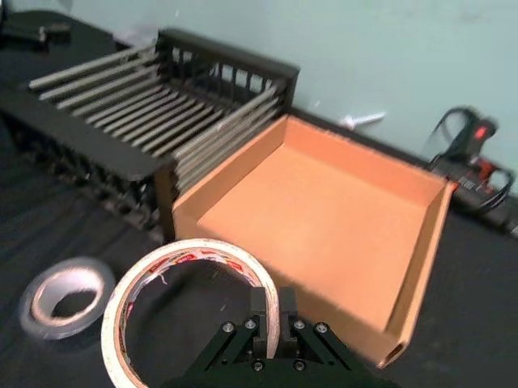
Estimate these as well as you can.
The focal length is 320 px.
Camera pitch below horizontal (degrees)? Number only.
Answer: 42
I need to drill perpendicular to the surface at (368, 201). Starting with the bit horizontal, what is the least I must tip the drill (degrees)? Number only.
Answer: 89
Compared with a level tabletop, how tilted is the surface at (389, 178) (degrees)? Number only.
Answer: 88
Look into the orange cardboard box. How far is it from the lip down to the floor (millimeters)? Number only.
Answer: 38
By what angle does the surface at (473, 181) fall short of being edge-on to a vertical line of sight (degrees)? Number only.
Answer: 59
